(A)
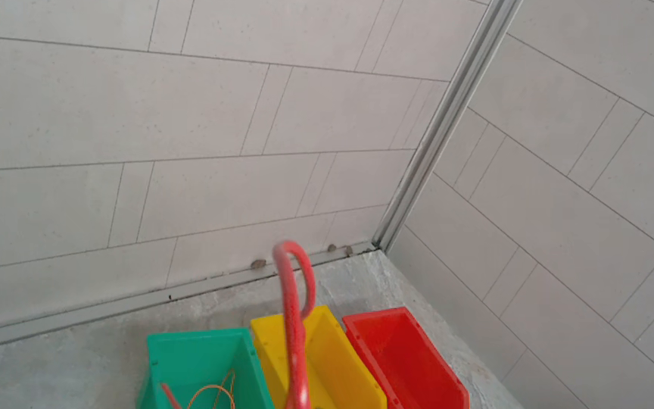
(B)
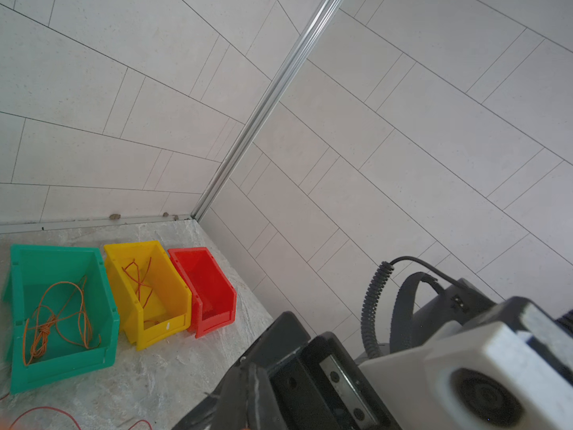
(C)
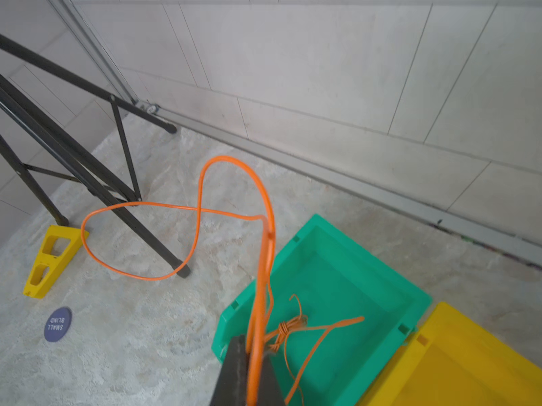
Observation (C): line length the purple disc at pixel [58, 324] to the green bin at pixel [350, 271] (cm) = 45.4
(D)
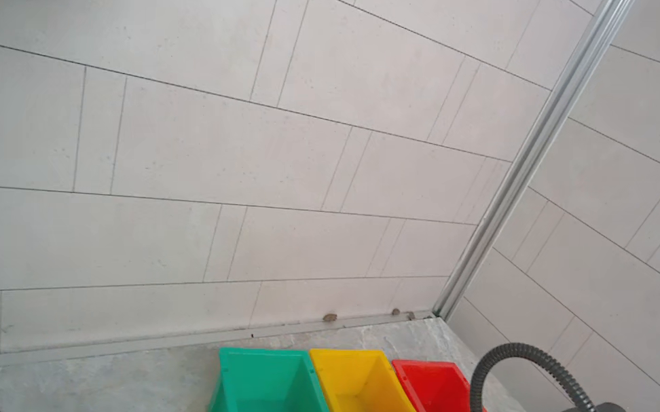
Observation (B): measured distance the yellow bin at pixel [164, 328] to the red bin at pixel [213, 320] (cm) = 11.2
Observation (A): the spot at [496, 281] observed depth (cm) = 87.0
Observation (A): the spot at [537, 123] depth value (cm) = 78.5
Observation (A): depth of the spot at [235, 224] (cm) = 74.7
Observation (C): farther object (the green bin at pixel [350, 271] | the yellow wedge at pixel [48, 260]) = yellow wedge
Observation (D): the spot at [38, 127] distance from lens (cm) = 45.7
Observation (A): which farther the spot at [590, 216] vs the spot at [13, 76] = spot at [590, 216]
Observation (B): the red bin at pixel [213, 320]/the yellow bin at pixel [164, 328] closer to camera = yellow bin
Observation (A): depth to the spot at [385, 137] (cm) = 83.6
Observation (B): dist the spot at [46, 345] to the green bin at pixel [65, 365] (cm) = 5.5
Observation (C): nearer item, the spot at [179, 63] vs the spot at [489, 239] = spot at [489, 239]
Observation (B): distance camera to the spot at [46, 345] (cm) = 32.6
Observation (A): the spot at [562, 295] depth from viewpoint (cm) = 79.5
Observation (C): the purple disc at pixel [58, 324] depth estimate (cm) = 32.3
